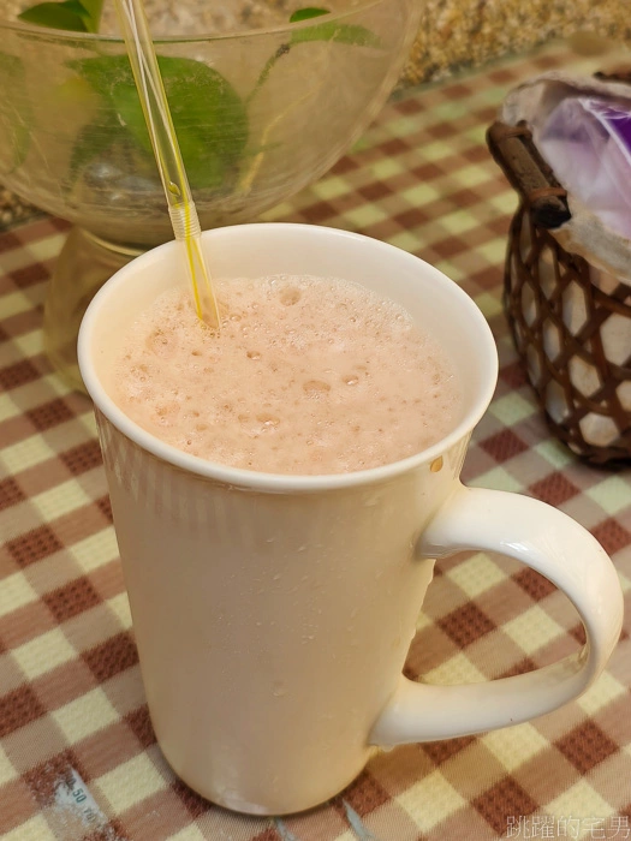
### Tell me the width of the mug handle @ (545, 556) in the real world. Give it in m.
0.050 m

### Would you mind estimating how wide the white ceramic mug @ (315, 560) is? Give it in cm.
13.1 cm

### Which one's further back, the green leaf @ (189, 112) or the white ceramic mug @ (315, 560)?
the green leaf

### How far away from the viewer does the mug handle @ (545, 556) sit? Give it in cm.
33.4 cm

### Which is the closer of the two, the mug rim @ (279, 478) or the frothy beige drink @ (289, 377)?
the mug rim

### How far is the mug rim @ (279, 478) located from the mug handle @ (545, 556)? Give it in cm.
6.5 cm

